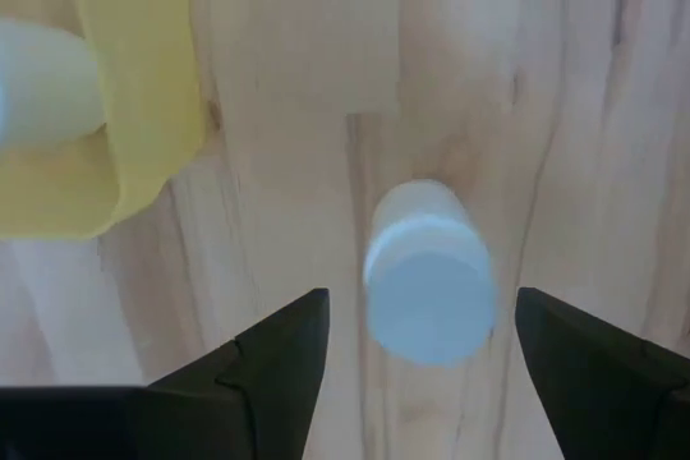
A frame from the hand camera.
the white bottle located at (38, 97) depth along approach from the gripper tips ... 36 mm.
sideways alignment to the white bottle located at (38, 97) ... Left 116 mm.
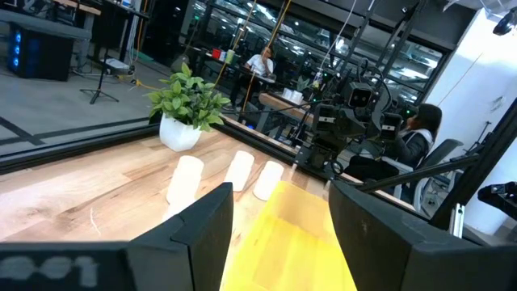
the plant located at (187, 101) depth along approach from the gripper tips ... 412 mm.
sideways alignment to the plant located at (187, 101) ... Left 153 mm.
